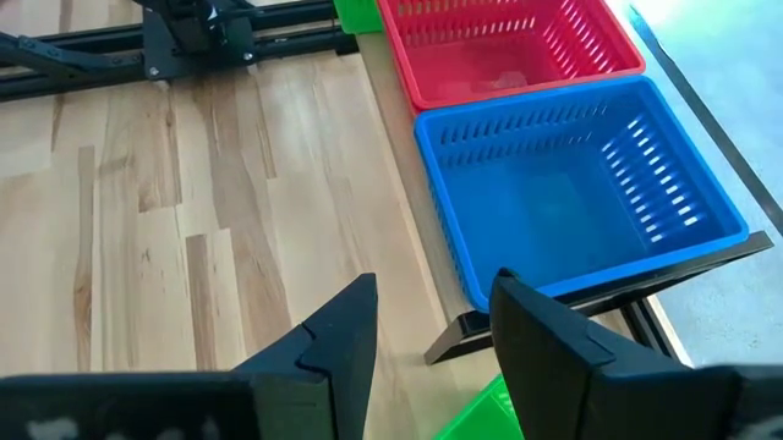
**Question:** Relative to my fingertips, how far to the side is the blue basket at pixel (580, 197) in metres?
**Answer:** Right: 0.123 meters

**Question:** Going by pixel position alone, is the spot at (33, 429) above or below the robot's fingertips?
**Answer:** Below

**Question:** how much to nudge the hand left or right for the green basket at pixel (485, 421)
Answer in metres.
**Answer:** Right: 0.063 meters

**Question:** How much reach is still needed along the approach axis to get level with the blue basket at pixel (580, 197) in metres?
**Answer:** 0.189 meters

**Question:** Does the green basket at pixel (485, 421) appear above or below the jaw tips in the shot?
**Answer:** Below

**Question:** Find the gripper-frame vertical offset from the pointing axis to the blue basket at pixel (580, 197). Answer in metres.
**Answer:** Down: 0.033 meters

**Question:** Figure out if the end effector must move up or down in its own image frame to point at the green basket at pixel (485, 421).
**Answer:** Down

